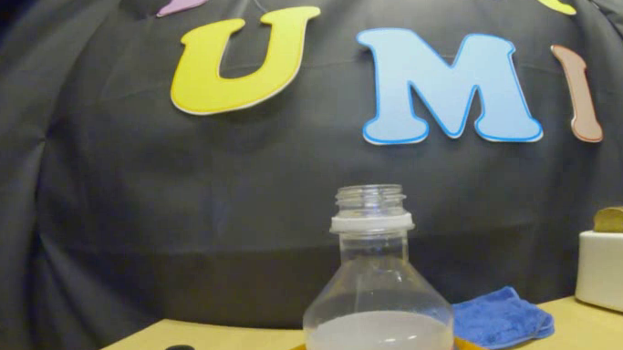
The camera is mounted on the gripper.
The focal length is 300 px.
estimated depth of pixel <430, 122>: 0.53 metres
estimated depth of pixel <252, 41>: 0.64 metres
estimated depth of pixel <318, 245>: 0.52 metres
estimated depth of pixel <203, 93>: 0.62 metres
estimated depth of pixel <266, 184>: 0.55 metres
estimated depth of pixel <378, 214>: 0.11 metres
